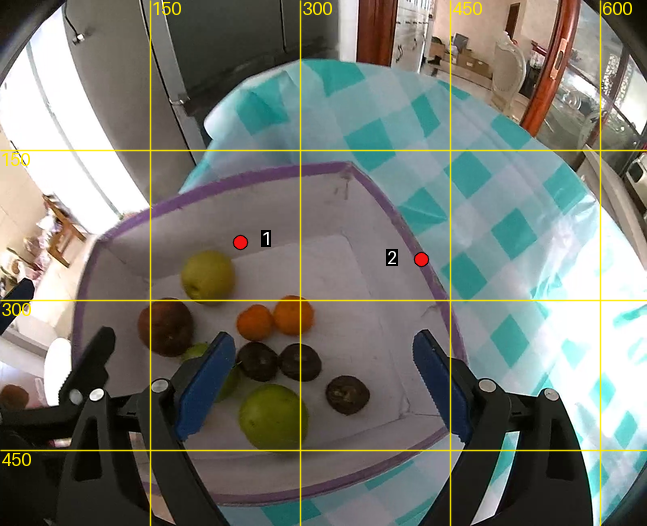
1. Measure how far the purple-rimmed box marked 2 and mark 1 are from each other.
Measured point to point, the purple-rimmed box marked 2 and mark 1 are 212 mm apart.
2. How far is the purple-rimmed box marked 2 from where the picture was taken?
Judging by eye, the purple-rimmed box marked 2 is 182 mm from the camera.
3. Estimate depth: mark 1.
Mark 1 is at a depth of 294 mm.
